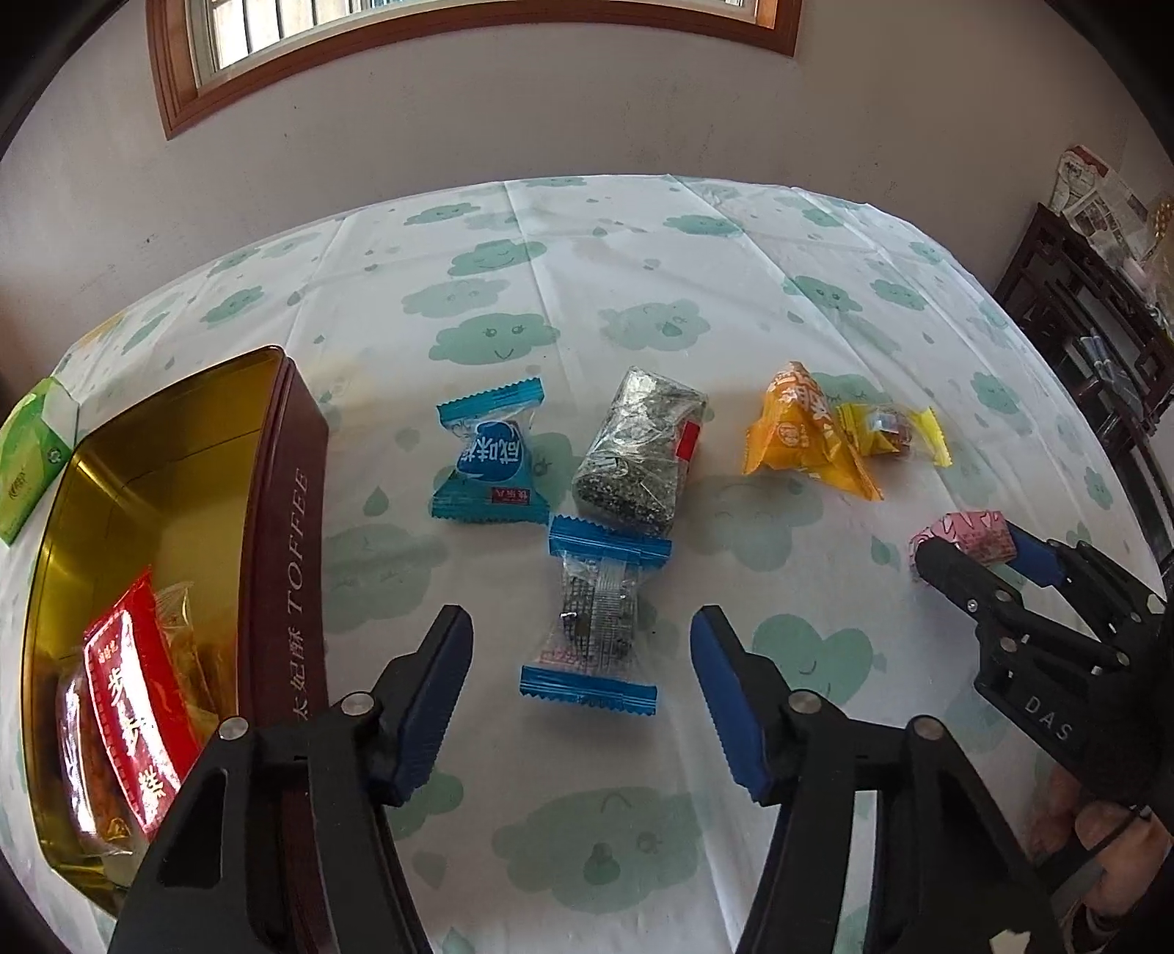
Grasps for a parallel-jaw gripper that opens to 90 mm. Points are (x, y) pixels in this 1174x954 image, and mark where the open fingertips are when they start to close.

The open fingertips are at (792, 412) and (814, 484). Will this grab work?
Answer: No

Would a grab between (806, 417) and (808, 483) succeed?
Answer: No

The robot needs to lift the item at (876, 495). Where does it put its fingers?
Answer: [[762, 382], [836, 527]]

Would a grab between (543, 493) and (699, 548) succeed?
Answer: Yes

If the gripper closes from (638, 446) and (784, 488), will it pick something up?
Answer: No

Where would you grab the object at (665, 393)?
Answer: [[528, 511], [699, 546]]

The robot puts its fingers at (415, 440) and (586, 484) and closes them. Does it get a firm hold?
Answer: No

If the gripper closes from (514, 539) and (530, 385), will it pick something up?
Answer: Yes

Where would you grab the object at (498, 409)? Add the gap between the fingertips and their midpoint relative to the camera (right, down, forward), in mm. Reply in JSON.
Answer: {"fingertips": [[432, 547], [555, 390]], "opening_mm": 88, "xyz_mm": [-34, -16, 177]}

